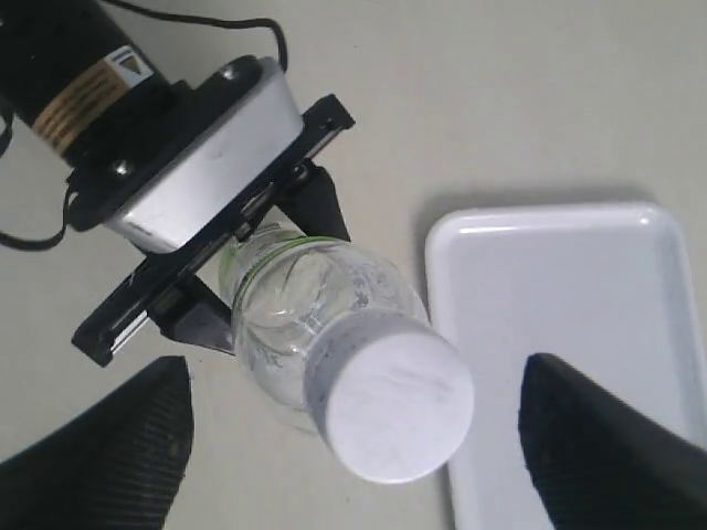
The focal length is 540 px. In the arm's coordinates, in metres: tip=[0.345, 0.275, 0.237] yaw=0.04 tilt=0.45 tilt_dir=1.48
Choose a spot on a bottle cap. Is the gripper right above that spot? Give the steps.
Bottle cap: at (387, 401)
Where the gripper would land: (356, 391)
Offset right in the picture ≈ 0.008 m
Offset up in the picture ≈ -0.002 m
Picture right, in the arm's axes = (cos(yaw), sin(yaw)) = (cos(0.04), sin(0.04)) = (0.999, 0.040)
Picture up, in the arm's axes = (-sin(yaw), cos(yaw)) = (-0.040, 0.999)
Move = offset right × picture right + offset up × picture up = 0.008 × (0.999, 0.040) + (-0.002) × (-0.040, 0.999) = (0.008, -0.002) m
Target = tip + move = (0.345, 0.275) + (0.008, -0.002) = (0.353, 0.273) m
Distance to move = √(0.008² + (-0.002)²) = 0.008 m
Lined up (within 0.02 m)? 0.008 < 0.02, so yes
